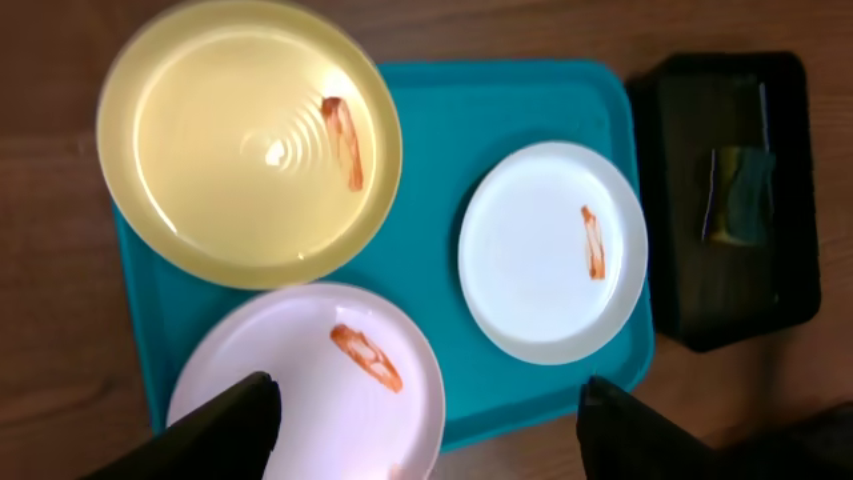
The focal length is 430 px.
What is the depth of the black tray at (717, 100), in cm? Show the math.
Actual span ≈ 27.6 cm
Edges: (713, 53), (744, 337)
Span in the image = sqrt((744 - 713)^2 + (337 - 53)^2) = 286 px
Distance from the camera = focal length * actual span / span in the image = 430 * 27.6 / 286 = 41.5 cm
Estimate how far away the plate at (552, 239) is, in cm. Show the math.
Actual span ≈ 18.8 cm
Edges: (553, 142), (553, 363)
Span in the image = 363 - 142 = 221 px
Distance from the camera = focal length * actual span / span in the image = 430 * 18.8 / 221 = 36.6 cm
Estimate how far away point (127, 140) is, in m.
0.26
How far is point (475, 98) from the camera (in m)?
0.36
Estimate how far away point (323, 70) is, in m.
0.30
